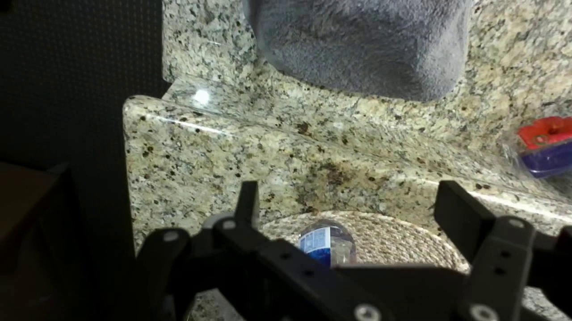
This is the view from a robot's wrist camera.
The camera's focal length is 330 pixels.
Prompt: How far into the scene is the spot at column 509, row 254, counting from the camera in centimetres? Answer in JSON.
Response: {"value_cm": 9.2}

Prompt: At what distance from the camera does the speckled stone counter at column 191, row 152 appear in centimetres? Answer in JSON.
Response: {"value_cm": 36.9}

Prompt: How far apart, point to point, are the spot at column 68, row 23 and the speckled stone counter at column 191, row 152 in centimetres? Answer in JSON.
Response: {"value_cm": 105.7}

